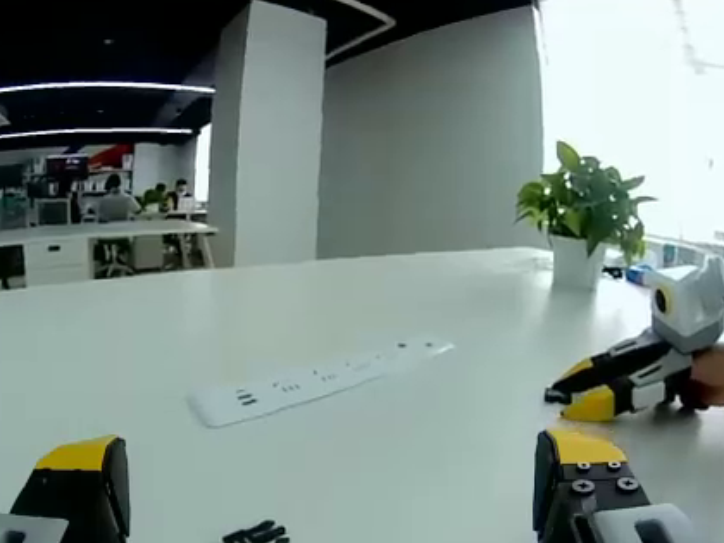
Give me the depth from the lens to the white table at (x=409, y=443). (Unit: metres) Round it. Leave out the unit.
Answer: 0.24
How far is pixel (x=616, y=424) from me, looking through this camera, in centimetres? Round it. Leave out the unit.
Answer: 25
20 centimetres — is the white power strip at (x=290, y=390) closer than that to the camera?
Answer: No.
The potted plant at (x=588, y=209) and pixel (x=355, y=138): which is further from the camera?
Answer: pixel (x=355, y=138)
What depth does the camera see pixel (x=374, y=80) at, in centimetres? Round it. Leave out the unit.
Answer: 315
